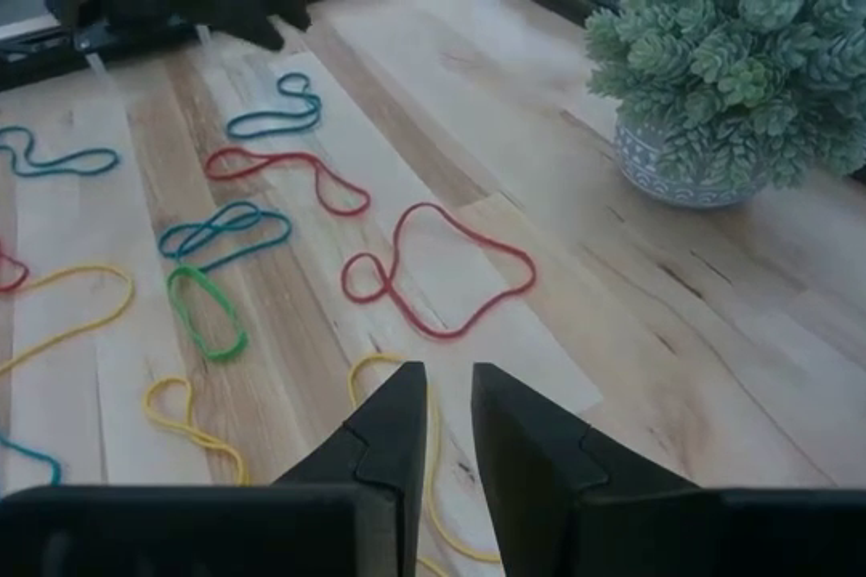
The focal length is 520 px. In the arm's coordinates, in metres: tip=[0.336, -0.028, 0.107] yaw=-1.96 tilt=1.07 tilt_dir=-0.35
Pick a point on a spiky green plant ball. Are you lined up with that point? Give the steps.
Spiky green plant ball: pixel (767, 79)
Going straight down, the gripper lands at: (450, 545)
Error right in the picture: about 0.140 m
Error up in the picture: about 0.148 m
Picture right, in the arm's axes = (cos(yaw), sin(yaw)) = (cos(-1.96), sin(-1.96)) = (-0.379, -0.925)
Picture up, in the arm's axes = (-sin(yaw), cos(yaw)) = (0.925, -0.379)
Move = error right * picture right + error up * picture up = 0.140 * (-0.379, -0.925) + 0.148 * (0.925, -0.379) = (0.084, -0.186) m
Goal = tip + move = (0.336, -0.028) + (0.084, -0.186) = (0.420, -0.214) m
Distance to move = sqrt(0.084^2 + (-0.186)^2) = 0.204 m
Lined up (within 0.02 m)? 0.204 >= 0.02, so no
